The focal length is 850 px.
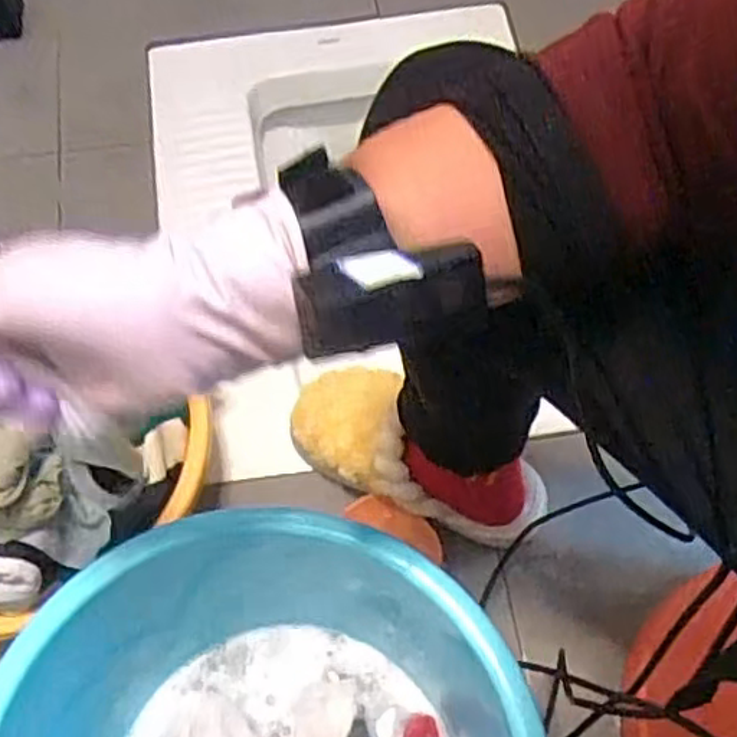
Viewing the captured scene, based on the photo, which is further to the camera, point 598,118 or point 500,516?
point 500,516

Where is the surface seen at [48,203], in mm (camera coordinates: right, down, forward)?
(-342, -174, 917)

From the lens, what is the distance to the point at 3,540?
0.586 m

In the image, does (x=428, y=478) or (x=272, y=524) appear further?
(x=428, y=478)

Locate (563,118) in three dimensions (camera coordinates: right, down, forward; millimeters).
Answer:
(73, -93, 327)

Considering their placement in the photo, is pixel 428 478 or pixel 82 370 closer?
pixel 82 370

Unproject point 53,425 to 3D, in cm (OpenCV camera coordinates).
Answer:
(-13.1, 2.4, 35.1)

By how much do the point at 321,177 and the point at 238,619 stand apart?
1.378 ft

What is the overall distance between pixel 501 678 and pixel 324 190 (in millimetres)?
307

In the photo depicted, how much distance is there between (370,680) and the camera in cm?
62.7

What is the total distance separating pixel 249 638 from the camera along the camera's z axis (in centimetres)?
64.2

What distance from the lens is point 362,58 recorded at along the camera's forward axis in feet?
3.523

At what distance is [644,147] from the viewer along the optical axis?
0.330 m

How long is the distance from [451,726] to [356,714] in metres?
0.071

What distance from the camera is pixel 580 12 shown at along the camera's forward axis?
49.64 inches

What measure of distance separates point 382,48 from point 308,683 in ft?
2.534

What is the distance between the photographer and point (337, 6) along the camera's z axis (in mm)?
1265

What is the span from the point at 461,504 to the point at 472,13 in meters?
0.655

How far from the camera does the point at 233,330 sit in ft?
1.062

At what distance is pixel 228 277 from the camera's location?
1.042 feet

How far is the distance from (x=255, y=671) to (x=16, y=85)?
0.769m

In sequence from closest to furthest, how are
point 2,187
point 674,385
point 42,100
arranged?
1. point 674,385
2. point 2,187
3. point 42,100

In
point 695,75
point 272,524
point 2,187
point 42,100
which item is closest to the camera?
point 695,75
